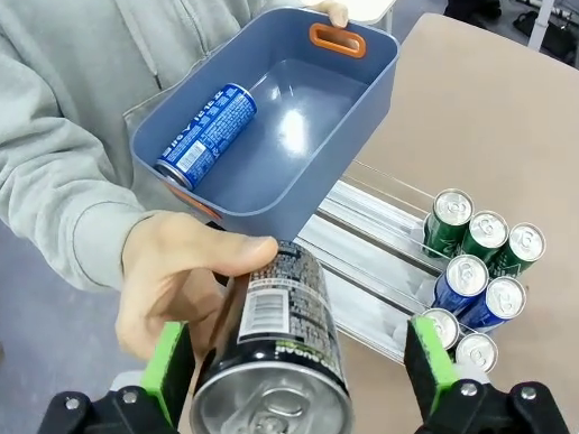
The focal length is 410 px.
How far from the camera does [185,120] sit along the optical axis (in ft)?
1.501

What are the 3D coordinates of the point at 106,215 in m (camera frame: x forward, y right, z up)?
(0.272, -0.133, 0.000)

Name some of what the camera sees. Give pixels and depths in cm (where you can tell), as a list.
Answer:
- black can (277,312)
- single blue can (207,134): 43.9 cm
- blue bin (371,64)

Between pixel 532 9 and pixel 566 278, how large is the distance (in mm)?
2468

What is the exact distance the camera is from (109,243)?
257 mm

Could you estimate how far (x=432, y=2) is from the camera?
2282 mm

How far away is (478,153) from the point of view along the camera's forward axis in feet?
2.201

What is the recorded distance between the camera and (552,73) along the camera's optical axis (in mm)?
734

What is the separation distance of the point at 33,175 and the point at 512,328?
0.644 metres

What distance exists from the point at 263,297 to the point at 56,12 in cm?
35.5

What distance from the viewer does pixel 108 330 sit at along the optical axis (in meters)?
1.549

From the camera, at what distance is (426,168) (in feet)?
2.201

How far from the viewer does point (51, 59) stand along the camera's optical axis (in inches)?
13.50

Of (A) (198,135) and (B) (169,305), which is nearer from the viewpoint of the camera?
(B) (169,305)

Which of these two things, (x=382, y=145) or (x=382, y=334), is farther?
(x=382, y=145)

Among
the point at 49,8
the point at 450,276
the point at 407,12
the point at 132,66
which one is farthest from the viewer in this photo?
the point at 407,12

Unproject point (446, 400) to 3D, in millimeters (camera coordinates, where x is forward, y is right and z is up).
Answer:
(94, 41, -49)

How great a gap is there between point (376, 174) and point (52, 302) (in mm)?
1659
